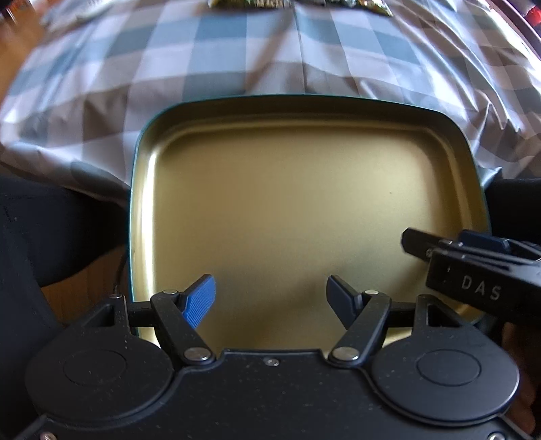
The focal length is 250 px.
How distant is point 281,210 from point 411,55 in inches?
12.38

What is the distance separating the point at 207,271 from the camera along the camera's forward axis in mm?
179

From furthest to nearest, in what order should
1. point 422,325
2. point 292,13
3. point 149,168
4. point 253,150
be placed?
point 292,13, point 253,150, point 149,168, point 422,325

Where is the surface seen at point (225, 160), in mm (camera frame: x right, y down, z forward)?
(-38, -48, 198)

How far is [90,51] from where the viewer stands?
22.4 cm

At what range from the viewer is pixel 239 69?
229 millimetres

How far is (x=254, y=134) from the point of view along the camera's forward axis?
20.3 cm

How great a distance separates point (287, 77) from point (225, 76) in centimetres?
6.4

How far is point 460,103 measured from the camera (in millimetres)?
258

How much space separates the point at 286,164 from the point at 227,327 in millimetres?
135

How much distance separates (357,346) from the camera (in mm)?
62

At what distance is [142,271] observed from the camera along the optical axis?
0.515ft

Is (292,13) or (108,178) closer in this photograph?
(108,178)

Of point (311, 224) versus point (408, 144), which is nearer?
point (311, 224)

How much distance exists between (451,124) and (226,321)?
0.278 meters

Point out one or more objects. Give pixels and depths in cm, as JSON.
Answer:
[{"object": "gold-lined tin tray", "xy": [304, 210], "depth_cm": 19.7}, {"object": "tabletop", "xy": [237, 61], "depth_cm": 23.2}]

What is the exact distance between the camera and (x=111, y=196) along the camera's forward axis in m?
0.203

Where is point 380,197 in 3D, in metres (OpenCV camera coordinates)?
(0.093, -0.020, 0.205)
